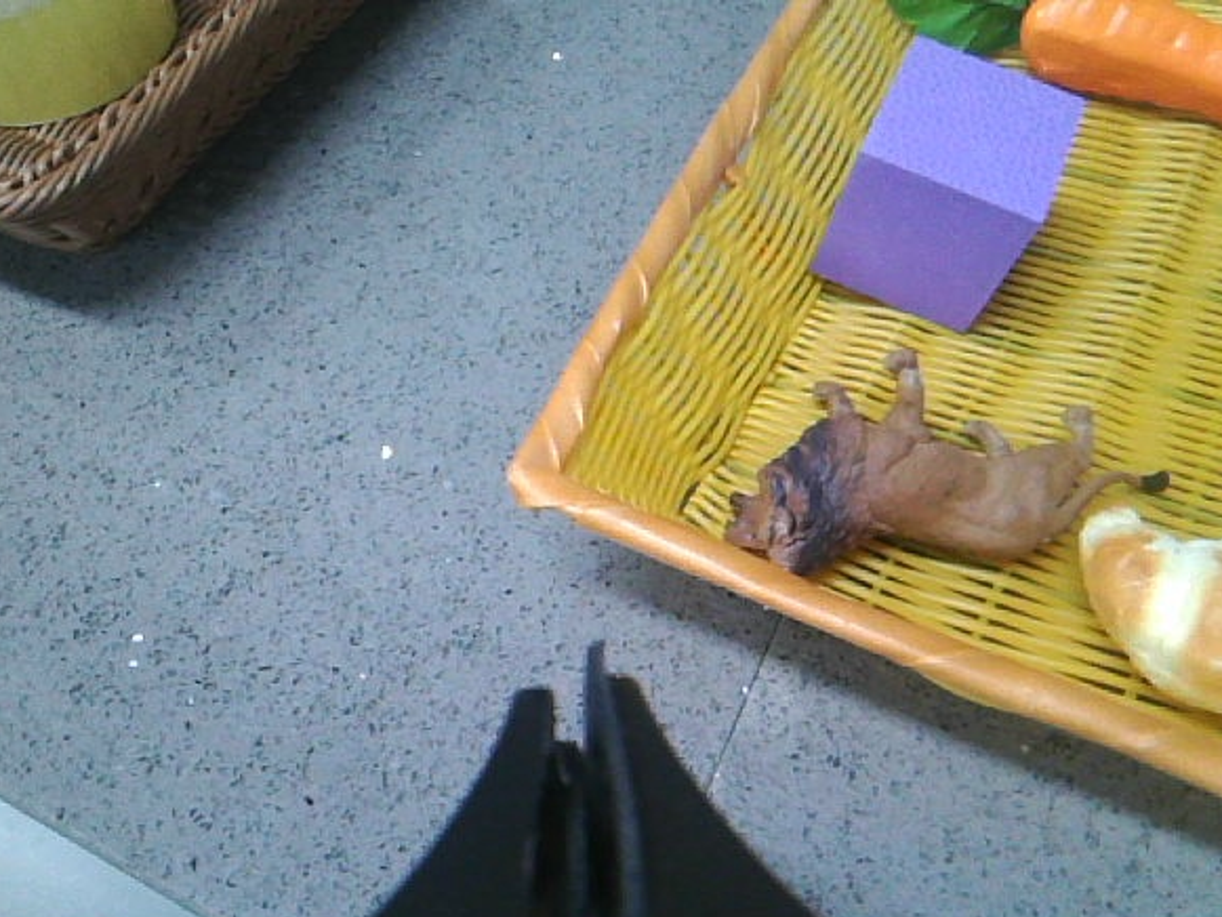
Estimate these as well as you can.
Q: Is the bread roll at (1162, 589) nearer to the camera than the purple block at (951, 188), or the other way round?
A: bread roll
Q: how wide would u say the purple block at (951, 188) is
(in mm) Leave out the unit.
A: 58
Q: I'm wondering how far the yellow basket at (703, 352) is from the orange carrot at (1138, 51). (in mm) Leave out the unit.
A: 218
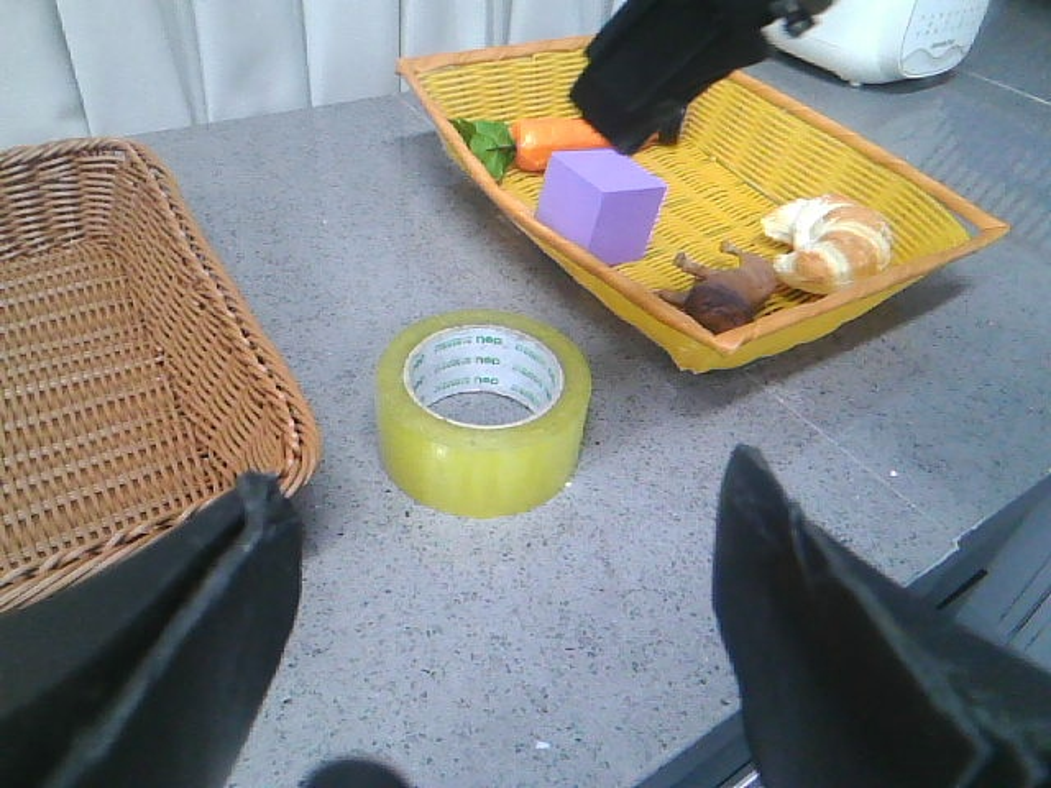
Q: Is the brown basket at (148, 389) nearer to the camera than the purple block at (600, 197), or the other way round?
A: brown basket
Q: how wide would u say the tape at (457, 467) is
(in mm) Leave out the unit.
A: 102
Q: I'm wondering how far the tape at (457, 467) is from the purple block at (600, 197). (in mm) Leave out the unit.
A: 225
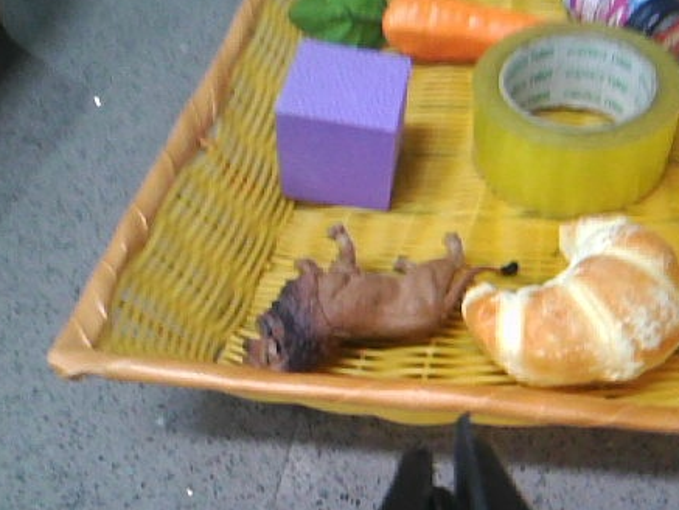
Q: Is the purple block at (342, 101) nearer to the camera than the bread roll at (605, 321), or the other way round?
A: bread roll
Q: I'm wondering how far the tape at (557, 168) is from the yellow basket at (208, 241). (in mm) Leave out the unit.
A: 173
